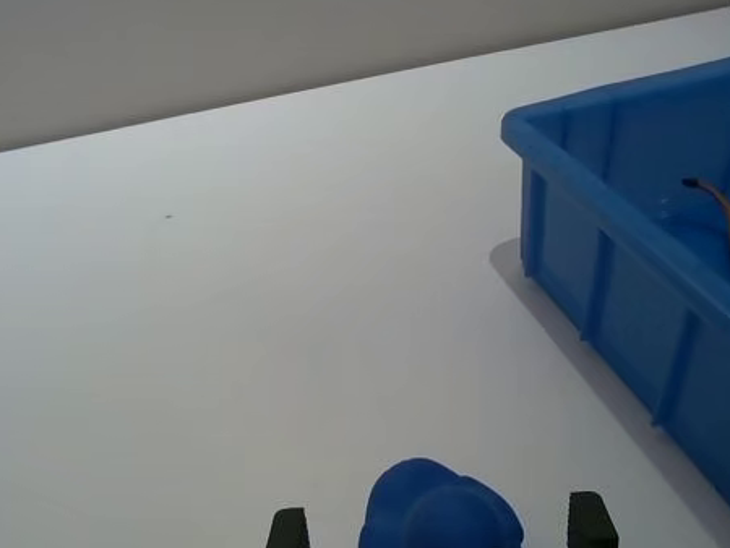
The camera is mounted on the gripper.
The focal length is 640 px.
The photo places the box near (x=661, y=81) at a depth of 25.4 centimeters.
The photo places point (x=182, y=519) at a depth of 19.8 centimeters.
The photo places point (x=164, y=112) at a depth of 44.7 centimeters.
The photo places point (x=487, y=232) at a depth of 31.1 centimeters.
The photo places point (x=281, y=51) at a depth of 45.2 centimeters.
